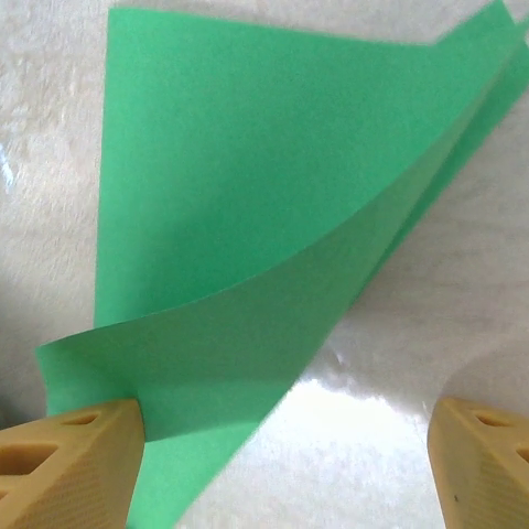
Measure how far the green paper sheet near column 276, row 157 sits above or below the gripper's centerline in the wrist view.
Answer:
5.2 centimeters up.
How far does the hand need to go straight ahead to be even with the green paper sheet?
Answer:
1.9 centimeters.
